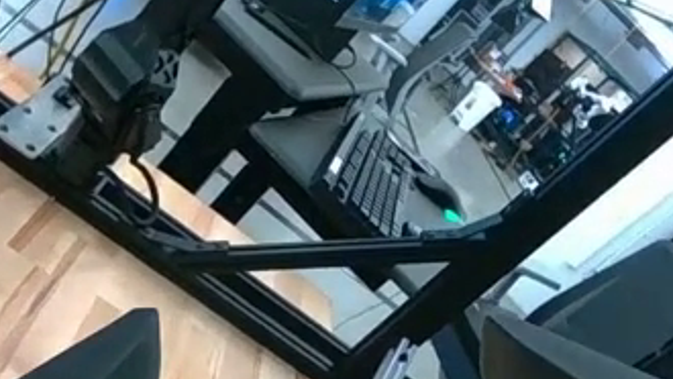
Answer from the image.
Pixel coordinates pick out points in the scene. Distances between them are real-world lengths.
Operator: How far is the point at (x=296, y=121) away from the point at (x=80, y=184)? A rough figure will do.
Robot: 586 millimeters
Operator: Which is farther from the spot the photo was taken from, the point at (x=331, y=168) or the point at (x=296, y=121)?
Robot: the point at (x=296, y=121)
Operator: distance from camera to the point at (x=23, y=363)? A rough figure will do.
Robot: 470 millimeters
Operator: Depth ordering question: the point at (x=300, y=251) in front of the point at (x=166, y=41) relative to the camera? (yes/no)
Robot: no
